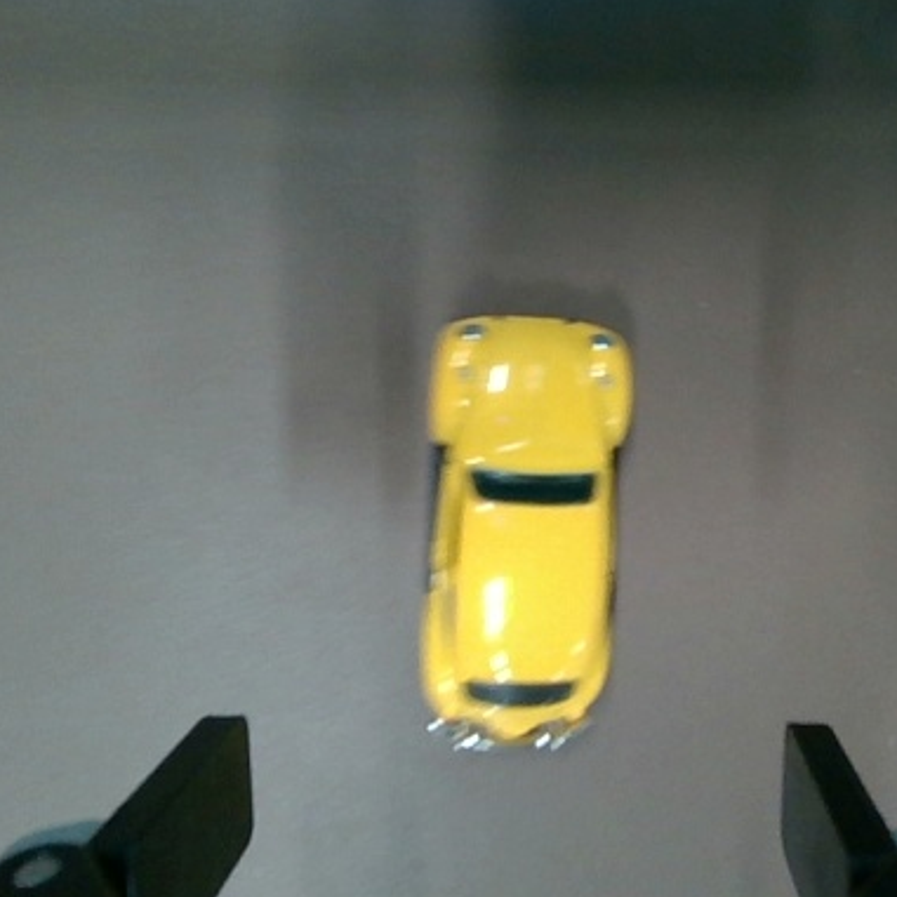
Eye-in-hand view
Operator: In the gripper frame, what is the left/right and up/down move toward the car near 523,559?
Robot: 0.2 centimetres to the left, then 2.3 centimetres up
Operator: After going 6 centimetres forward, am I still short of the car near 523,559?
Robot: no
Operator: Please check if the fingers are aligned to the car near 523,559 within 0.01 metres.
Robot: no
